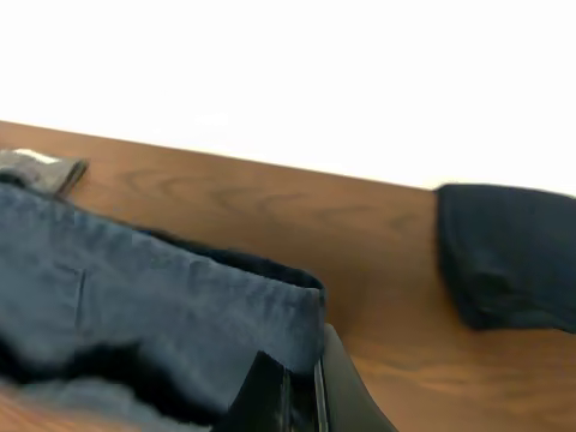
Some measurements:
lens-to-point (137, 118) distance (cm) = 79.4
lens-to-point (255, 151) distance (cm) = 76.8
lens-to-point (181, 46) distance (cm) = 63.0
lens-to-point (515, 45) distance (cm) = 47.7
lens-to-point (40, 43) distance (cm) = 72.0
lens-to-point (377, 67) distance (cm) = 55.7
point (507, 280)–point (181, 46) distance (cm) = 60.9
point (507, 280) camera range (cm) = 53.4
